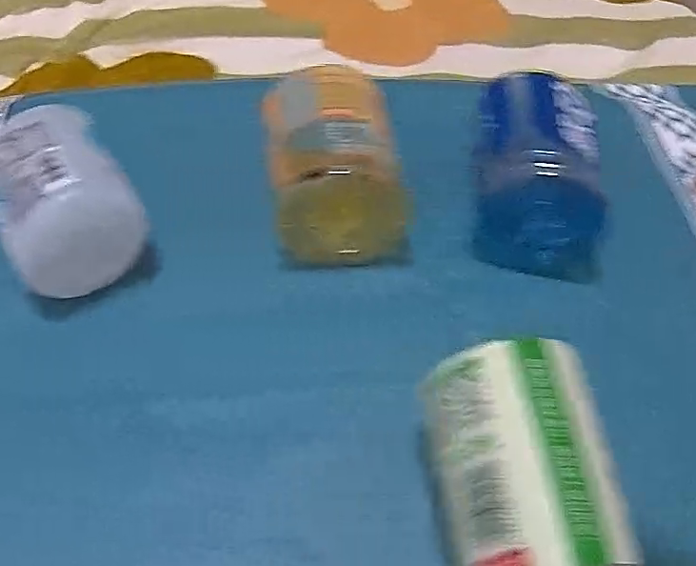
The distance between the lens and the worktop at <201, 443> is 267 mm.
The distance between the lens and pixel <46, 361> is 281 mm.
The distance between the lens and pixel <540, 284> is 336 mm.
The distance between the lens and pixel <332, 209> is 299 mm.
